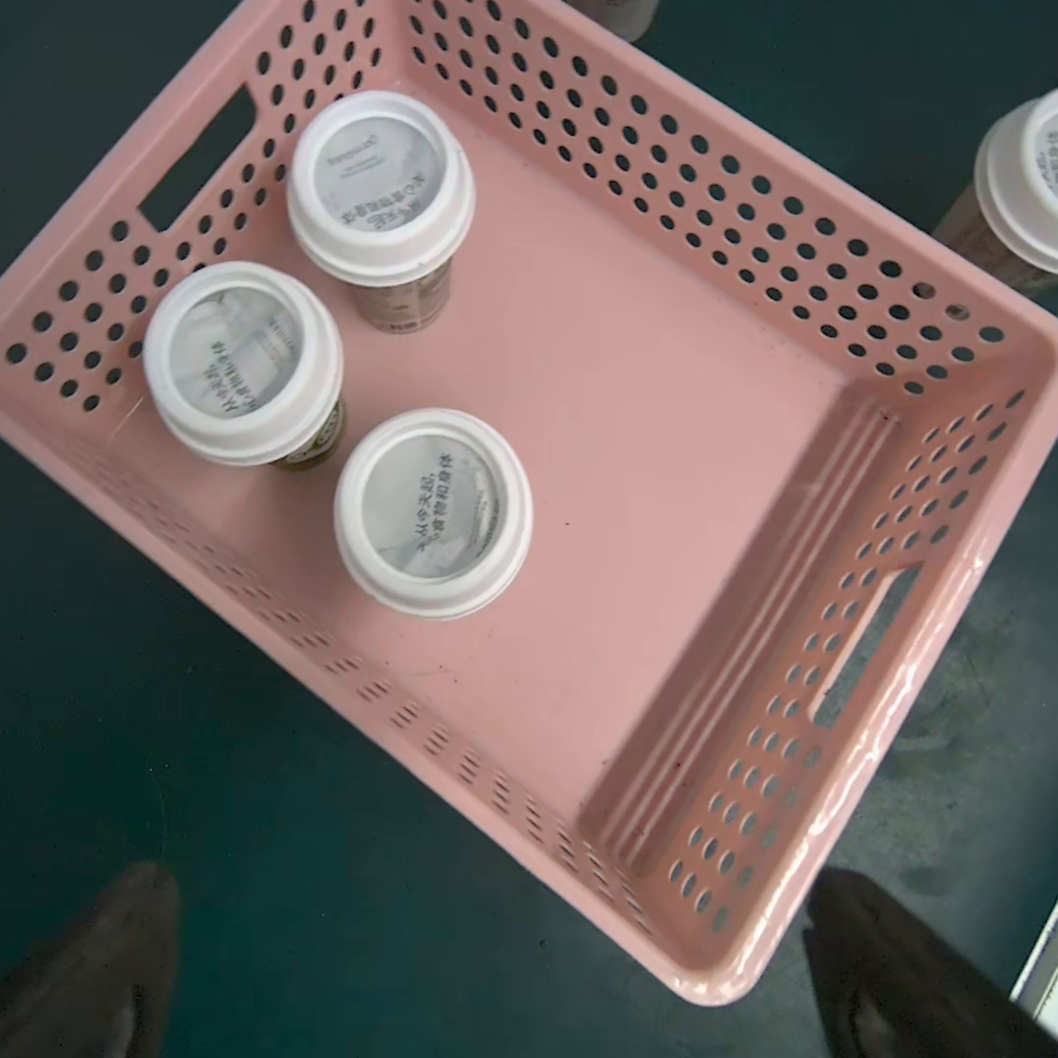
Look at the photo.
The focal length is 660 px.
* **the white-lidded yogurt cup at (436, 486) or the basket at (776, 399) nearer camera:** white-lidded yogurt cup
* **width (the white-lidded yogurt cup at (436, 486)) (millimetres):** 67
